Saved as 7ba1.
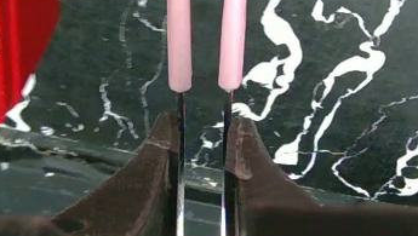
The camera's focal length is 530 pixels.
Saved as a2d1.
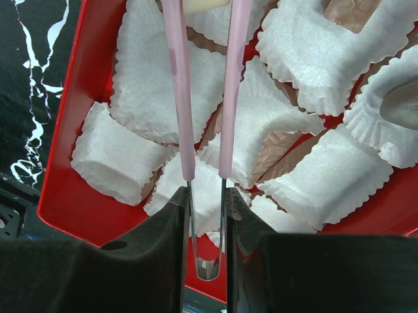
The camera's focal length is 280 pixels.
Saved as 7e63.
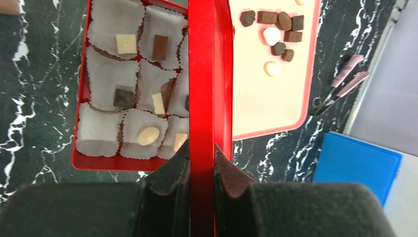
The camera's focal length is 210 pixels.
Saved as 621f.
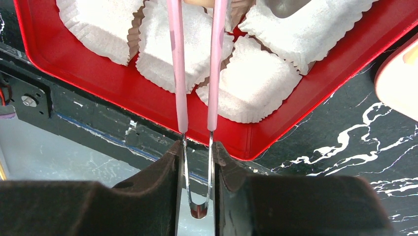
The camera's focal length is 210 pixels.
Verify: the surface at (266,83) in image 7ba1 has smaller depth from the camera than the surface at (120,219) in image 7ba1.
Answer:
No
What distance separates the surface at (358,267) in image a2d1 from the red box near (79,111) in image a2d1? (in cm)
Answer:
17.6 centimetres
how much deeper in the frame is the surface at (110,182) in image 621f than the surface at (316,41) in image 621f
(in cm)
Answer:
30.0 centimetres
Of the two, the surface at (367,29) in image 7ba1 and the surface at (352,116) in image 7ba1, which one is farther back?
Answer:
The surface at (352,116) in image 7ba1
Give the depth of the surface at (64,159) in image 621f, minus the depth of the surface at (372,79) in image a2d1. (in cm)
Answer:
26.9 centimetres
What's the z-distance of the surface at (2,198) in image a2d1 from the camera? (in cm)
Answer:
31.4 centimetres
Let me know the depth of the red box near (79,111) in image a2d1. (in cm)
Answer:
17.4 centimetres
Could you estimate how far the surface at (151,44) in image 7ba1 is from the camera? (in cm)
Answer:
25.3 centimetres
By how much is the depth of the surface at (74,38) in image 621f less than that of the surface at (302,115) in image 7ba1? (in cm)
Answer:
8.7 centimetres
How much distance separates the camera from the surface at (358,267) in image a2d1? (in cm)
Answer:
3.0 centimetres
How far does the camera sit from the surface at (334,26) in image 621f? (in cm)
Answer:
14.4 centimetres
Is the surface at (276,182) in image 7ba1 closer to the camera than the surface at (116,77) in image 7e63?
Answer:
Yes
